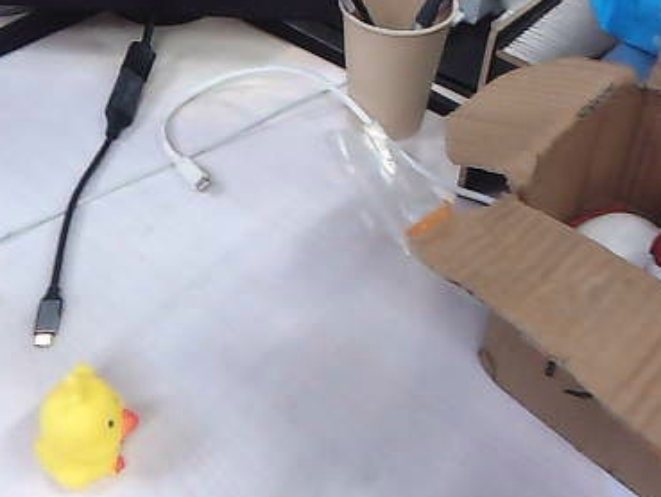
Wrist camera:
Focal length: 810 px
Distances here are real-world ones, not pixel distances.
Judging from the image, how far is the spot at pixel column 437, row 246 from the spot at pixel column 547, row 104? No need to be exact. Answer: about 108 mm
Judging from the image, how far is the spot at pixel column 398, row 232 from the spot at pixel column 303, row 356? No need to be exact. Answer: about 110 mm
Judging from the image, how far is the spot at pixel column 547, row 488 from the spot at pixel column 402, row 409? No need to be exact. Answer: about 77 mm
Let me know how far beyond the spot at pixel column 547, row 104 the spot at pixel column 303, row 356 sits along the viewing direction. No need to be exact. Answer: about 60 mm
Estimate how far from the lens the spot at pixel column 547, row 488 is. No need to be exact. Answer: about 391 mm
